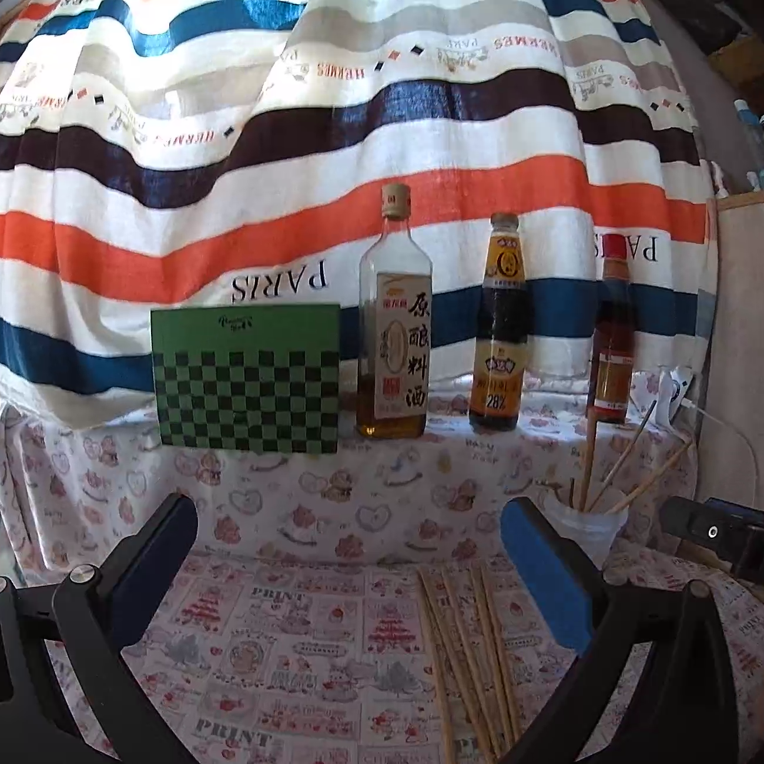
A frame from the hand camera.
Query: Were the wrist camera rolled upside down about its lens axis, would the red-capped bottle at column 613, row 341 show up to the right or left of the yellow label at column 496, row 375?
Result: left
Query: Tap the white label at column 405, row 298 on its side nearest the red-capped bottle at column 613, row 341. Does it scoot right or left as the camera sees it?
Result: left
